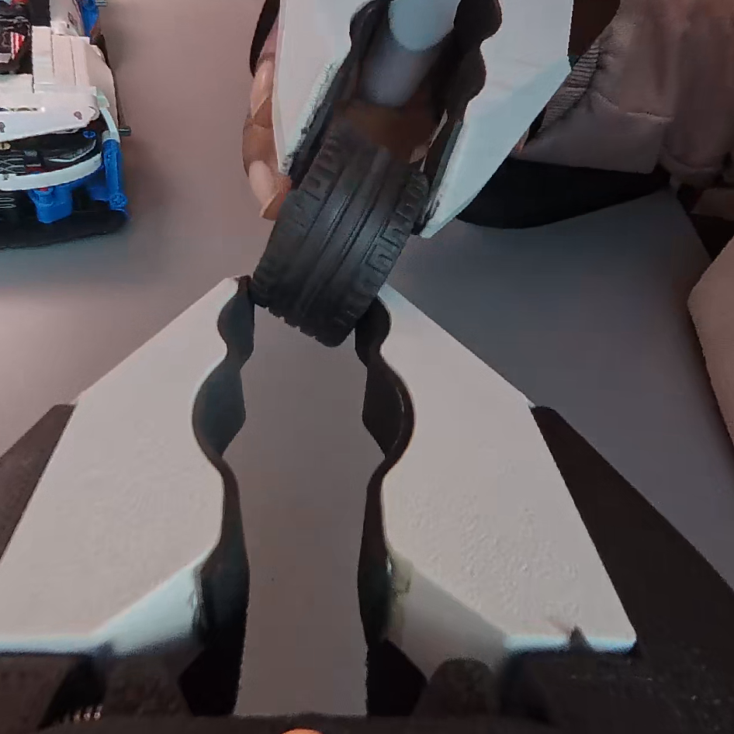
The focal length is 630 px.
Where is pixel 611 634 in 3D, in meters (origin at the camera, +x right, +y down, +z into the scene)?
(0.024, 0.027, 0.069)

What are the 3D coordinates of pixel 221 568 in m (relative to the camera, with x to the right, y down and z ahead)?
(-0.017, 0.023, 0.071)

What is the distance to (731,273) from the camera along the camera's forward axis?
275 mm

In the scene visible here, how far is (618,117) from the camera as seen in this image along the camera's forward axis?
29.9cm

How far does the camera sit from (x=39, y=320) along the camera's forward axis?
21.7cm

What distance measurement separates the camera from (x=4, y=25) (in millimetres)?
251

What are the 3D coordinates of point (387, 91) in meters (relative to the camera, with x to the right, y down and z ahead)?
(0.005, -0.095, 0.214)

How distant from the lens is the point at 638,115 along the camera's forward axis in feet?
0.99

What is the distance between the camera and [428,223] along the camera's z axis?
13.2cm

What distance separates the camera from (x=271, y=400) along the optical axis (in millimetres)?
219

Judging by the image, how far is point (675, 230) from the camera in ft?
1.16

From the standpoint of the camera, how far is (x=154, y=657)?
0.07 meters
